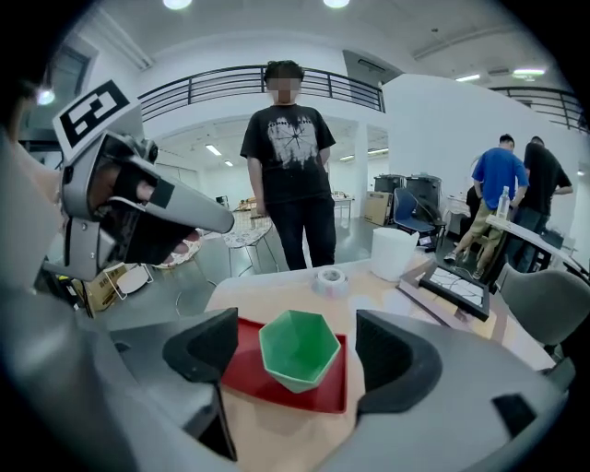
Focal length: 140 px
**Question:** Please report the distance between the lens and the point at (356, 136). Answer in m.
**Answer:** 2.54 m

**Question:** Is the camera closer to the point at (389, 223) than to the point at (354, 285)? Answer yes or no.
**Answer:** no

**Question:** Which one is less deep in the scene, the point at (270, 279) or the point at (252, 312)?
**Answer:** the point at (252, 312)

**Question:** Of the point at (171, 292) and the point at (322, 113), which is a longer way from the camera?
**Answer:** the point at (322, 113)

